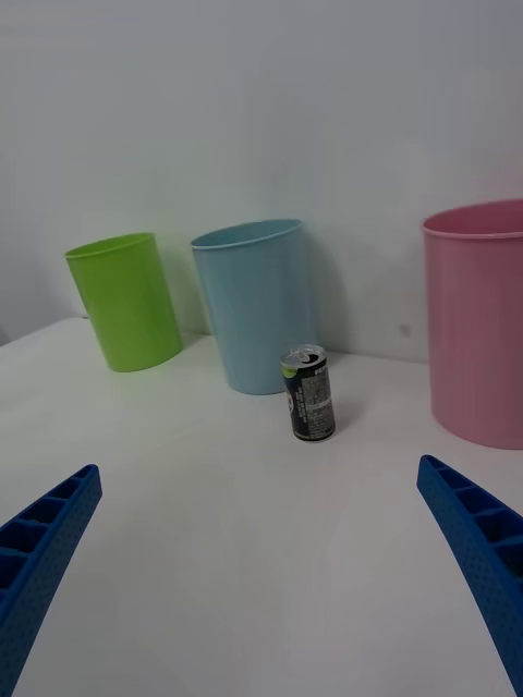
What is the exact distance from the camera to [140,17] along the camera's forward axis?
64.1 cm

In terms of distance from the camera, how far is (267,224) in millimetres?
657

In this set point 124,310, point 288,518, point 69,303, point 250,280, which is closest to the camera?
point 288,518

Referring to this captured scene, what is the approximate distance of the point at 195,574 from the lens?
36.7 centimetres

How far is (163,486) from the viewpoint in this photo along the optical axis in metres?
0.481

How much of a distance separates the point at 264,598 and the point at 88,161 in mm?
847

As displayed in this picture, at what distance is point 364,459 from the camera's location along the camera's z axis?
461mm

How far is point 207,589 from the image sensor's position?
0.352 meters

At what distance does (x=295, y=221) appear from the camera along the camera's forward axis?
0.616 metres

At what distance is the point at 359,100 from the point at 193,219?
346 millimetres

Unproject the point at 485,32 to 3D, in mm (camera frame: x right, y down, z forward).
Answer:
(227, -318, 422)

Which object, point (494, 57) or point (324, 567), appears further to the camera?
point (494, 57)

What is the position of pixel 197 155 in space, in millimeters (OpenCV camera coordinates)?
(-96, -320, 692)

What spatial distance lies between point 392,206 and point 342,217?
0.073 meters

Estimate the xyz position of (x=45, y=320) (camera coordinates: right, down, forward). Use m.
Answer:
(-0.645, -0.095, 1.299)

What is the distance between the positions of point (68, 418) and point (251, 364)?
0.305 metres

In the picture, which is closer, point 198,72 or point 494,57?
point 494,57

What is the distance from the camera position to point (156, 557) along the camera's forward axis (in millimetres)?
391

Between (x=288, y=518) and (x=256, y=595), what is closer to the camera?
(x=256, y=595)

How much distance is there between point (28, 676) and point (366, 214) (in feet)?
1.939

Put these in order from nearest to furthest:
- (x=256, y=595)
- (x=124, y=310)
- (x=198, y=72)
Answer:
1. (x=256, y=595)
2. (x=198, y=72)
3. (x=124, y=310)

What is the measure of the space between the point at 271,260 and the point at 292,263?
0.033 metres

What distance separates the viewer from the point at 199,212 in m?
0.743
